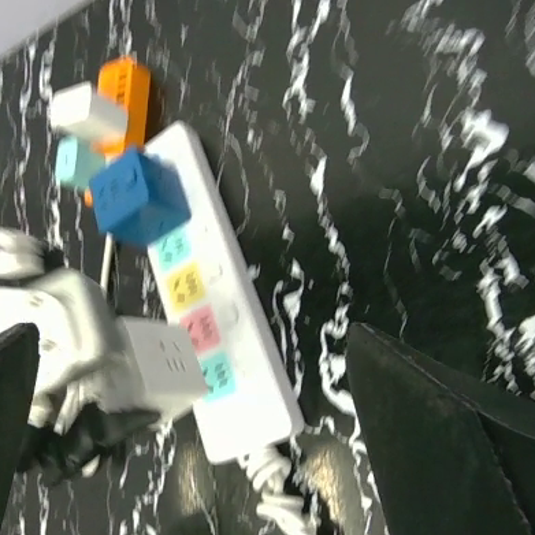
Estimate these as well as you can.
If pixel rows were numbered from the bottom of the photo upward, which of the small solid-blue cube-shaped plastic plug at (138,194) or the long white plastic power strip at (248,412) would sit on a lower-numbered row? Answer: the long white plastic power strip
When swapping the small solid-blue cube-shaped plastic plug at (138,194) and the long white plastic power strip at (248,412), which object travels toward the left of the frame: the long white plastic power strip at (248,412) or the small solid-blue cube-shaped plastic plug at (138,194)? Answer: the long white plastic power strip
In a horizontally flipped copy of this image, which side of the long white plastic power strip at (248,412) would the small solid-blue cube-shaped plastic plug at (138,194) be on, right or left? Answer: right
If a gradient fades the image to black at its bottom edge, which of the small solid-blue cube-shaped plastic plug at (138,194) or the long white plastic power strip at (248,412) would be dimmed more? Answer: the long white plastic power strip
